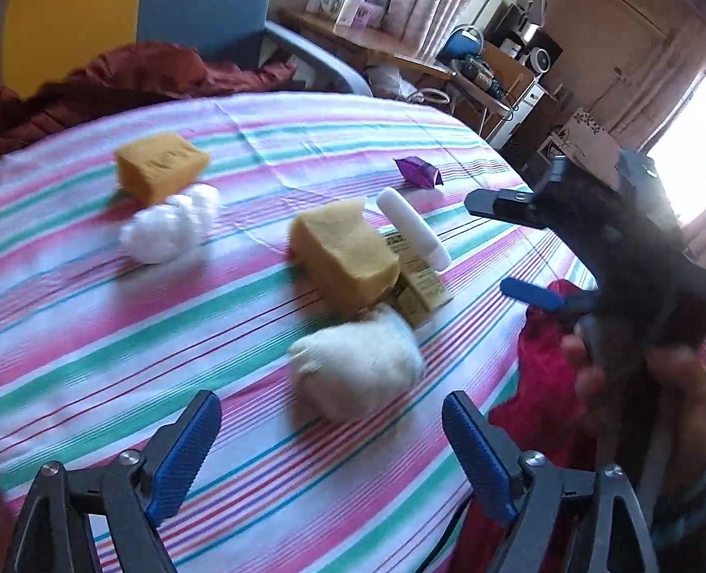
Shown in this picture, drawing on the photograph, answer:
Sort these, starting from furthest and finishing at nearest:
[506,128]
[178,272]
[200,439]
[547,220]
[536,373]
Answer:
[506,128]
[536,373]
[178,272]
[547,220]
[200,439]

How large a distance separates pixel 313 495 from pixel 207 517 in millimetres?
61

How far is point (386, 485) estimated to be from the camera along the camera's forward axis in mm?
164

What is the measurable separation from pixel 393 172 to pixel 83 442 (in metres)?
0.39

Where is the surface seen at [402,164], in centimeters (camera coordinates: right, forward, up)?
(5.8, 34.2, 14.2)

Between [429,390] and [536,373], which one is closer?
[429,390]

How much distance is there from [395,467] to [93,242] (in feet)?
0.87

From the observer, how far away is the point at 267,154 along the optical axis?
0.965 ft

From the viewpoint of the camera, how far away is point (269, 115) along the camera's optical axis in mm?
338

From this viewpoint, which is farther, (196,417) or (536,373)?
(536,373)

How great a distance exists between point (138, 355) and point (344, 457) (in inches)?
5.46

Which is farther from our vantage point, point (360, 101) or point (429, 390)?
point (360, 101)

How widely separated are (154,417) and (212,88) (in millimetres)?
450

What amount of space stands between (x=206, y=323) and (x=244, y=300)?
0.102 feet

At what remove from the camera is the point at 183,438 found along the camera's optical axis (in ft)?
0.25

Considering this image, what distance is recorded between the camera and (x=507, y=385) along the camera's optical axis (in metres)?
0.25

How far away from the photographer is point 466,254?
32.9 centimetres

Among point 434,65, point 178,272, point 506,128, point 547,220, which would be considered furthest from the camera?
point 506,128

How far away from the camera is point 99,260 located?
168 millimetres

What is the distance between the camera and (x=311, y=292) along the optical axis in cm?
22.4

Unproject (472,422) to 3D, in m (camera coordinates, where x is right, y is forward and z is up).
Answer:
(0.040, 0.090, -0.044)

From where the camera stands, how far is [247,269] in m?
0.21

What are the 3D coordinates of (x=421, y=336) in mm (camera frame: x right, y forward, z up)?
(54, 240, -39)
